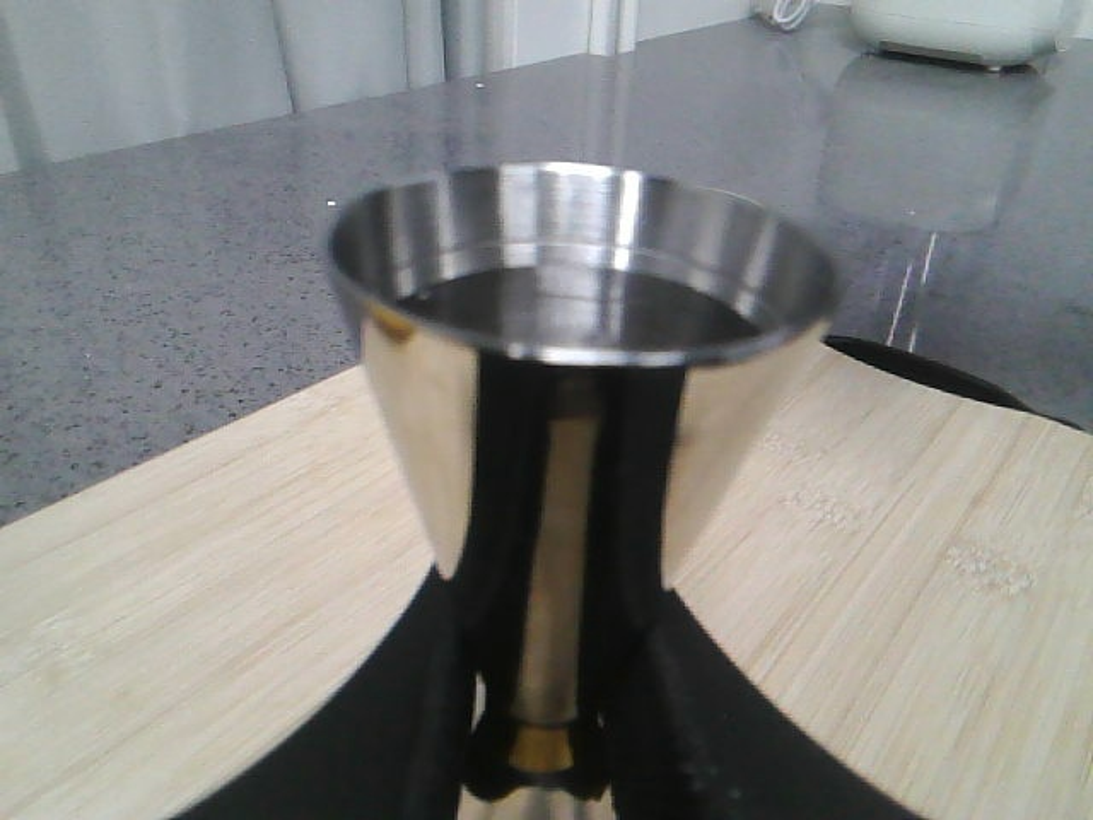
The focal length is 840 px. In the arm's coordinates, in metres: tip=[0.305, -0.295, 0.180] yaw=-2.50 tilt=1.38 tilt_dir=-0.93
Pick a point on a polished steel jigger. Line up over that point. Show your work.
Polished steel jigger: pixel (586, 333)
Spot straight below the gripper: (544, 615)
Offset right in the image ≈ 0.004 m
Offset up in the image ≈ 0.002 m
Image right, in the arm's axes = (cos(yaw), sin(yaw)) = (cos(-2.50), sin(-2.50)) = (-0.801, -0.598)
Image up, in the arm's axes = (-sin(yaw), cos(yaw)) = (0.598, -0.801)
Move = offset right · image right + offset up · image up = 0.004 · (-0.801, -0.598) + 0.002 · (0.598, -0.801) = (-0.002, -0.004) m
New position = tip + move = (0.305, -0.295) + (-0.002, -0.004) = (0.303, -0.299) m
Length of the move = √((-0.002)² + (-0.004)²) = 0.004 m
Lined up before moving (within 0.02 m)? 0.004 < 0.02, so yes
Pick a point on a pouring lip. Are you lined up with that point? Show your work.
Pouring lip: pixel (354, 294)
Spot straight below the gripper: (544, 615)
Offset right in the image ≈ -0.017 m
Offset up in the image ≈ -0.022 m (measured in the arm's xy plane; from this camera angle, the point appears above the landing spot)
Image right, in the arm's axes = (cos(yaw), sin(yaw)) = (cos(-2.50), sin(-2.50)) = (-0.801, -0.598)
Image up, in the arm's axes = (-sin(yaw), cos(yaw)) = (0.598, -0.801)
Move = offset right · image right + offset up · image up = -0.017 · (-0.801, -0.598) + (-0.022) · (0.598, -0.801) = (0.000, 0.028) m
New position = tip + move = (0.305, -0.295) + (0.000, 0.028) = (0.305, -0.267) m
Length of the move = √(0.000² + 0.028²) = 0.028 m
Lined up (within 0.02 m)? 0.028 ≥ 0.02, so no
